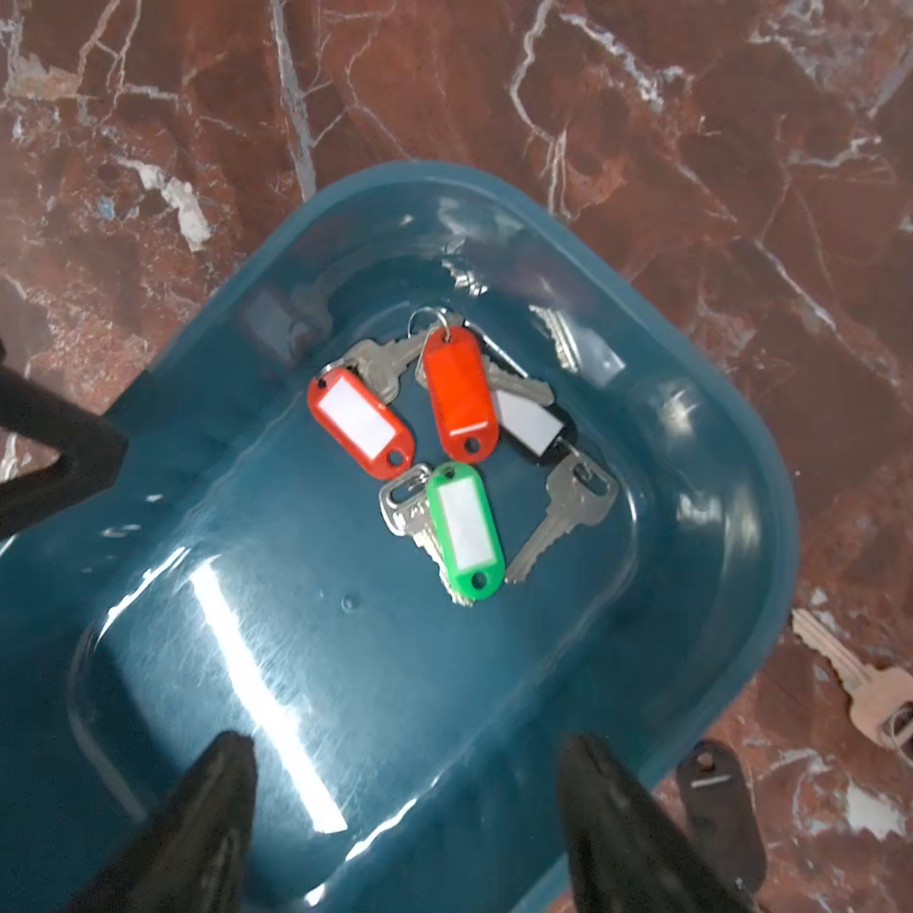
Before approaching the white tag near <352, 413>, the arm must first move 0.02 metres to the left and 0.01 metres up.
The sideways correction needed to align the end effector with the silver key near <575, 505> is 0.06 metres to the right.
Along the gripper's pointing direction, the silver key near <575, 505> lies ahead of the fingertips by 0.10 metres.
